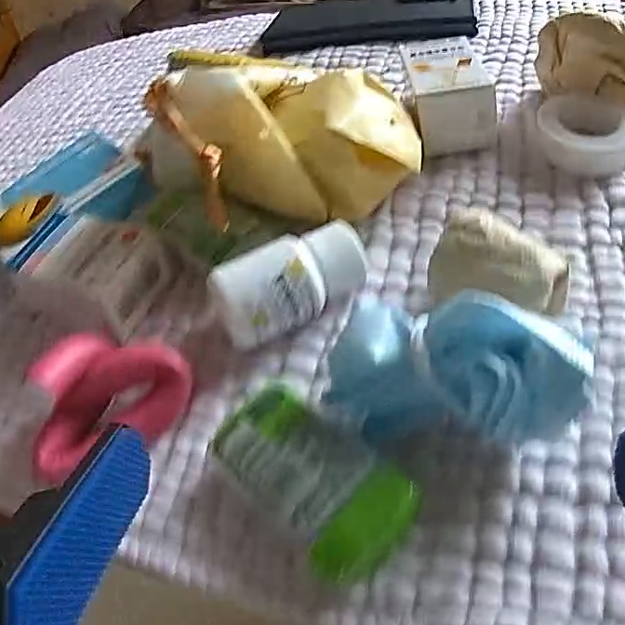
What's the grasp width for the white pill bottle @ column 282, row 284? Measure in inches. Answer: around 1.2 inches
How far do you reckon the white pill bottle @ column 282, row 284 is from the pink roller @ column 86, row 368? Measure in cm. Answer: around 7.3 centimeters
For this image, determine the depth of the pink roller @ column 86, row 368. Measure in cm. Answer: around 17.0 centimeters
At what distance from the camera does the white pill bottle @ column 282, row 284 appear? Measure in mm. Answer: around 191 millimeters
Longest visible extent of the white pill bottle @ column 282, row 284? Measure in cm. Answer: around 5.8 centimeters
